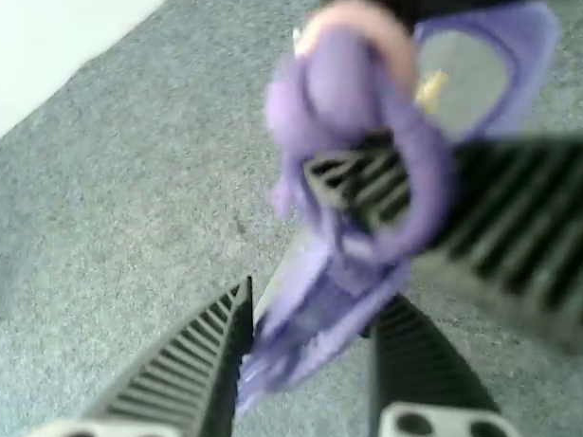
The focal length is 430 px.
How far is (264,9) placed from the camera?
378mm

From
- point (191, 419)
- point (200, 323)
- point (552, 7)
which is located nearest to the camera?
point (191, 419)

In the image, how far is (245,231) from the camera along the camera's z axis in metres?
0.34

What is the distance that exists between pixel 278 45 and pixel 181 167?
13.3cm

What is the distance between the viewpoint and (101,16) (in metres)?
0.40

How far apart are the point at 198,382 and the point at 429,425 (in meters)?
0.05

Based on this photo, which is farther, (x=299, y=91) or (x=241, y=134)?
(x=241, y=134)

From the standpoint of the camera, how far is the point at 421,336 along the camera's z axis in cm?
9.7

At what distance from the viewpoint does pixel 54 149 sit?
0.42 m

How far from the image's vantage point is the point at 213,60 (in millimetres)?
384

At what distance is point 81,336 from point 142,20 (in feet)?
0.99

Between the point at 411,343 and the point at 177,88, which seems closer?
the point at 411,343

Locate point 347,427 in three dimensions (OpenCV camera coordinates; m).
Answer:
(0.037, 0.138, 0.283)

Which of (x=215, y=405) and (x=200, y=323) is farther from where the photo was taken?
(x=200, y=323)

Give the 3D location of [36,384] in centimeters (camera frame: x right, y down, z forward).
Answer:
(-22.2, 14.4, 37.0)

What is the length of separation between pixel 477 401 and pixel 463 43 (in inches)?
11.81

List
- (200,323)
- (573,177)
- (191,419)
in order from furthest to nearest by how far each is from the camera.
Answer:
(200,323)
(191,419)
(573,177)

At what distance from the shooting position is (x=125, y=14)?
1.343 ft

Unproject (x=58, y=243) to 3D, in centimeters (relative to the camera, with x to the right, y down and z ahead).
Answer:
(-21.6, 2.3, 39.5)

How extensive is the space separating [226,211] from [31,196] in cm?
21.4

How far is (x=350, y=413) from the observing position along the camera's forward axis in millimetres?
284

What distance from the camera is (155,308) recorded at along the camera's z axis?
1.141ft

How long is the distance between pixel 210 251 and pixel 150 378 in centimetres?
25.6
